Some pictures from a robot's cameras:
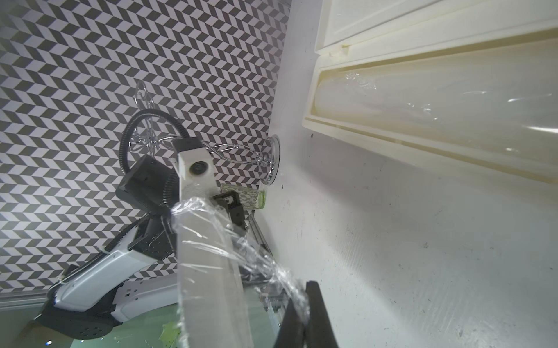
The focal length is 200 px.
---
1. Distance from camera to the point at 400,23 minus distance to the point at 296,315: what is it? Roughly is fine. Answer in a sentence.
It's 3 in deeper.
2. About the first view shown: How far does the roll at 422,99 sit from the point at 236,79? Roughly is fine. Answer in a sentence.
The distance is about 23 in.
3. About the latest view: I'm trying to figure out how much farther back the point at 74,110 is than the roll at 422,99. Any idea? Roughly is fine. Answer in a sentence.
That's about 14 in.
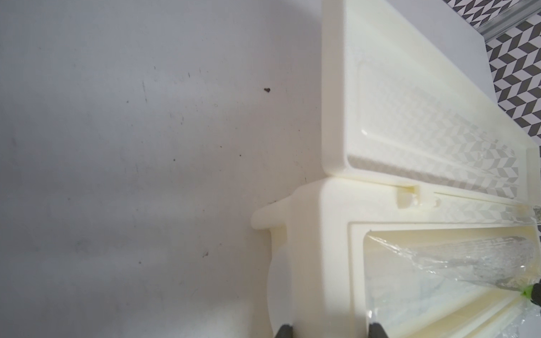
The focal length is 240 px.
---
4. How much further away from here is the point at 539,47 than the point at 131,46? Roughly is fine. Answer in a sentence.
It's 14 in deeper.
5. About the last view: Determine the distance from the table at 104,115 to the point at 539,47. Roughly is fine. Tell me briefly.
Approximately 33 in.
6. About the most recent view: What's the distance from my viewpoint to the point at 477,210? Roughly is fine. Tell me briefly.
Somewhere near 5 in.
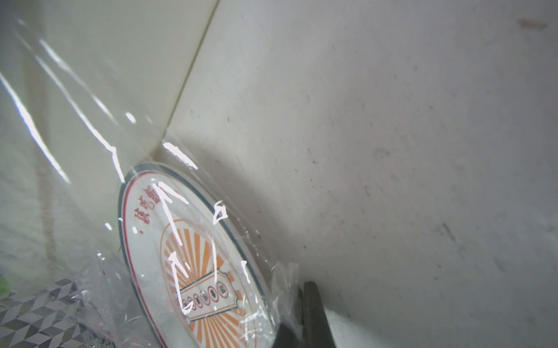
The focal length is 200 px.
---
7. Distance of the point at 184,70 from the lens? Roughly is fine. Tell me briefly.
Approximately 4 in.
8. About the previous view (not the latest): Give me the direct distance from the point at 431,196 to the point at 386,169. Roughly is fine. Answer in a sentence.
I'd say 1 in.
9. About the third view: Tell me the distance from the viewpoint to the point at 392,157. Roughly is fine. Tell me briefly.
Roughly 3 in.
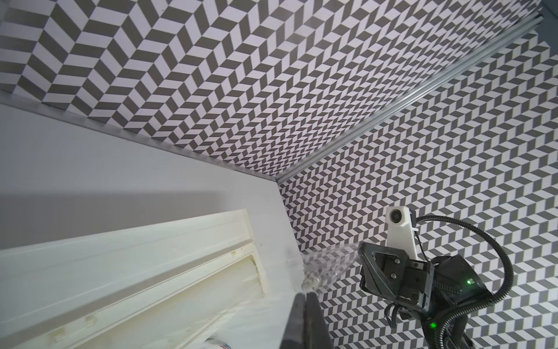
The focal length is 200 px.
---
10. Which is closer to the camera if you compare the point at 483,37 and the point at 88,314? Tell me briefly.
Going with the point at 88,314.
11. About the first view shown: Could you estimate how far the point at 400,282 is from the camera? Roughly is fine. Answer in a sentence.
It's 8 in away.
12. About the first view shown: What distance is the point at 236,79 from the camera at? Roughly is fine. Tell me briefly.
Maybe 25 in.
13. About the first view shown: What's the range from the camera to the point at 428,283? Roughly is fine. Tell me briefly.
About 7 in from the camera.
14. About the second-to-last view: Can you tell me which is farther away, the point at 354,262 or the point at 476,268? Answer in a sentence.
The point at 354,262 is more distant.
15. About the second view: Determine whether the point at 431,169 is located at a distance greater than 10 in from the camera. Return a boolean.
False
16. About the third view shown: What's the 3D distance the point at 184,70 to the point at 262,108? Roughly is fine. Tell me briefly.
Roughly 2 in.
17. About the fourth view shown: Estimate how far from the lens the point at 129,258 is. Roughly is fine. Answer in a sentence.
Its depth is about 10 in.
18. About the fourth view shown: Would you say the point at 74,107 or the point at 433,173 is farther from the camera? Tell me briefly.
The point at 433,173, I'd say.
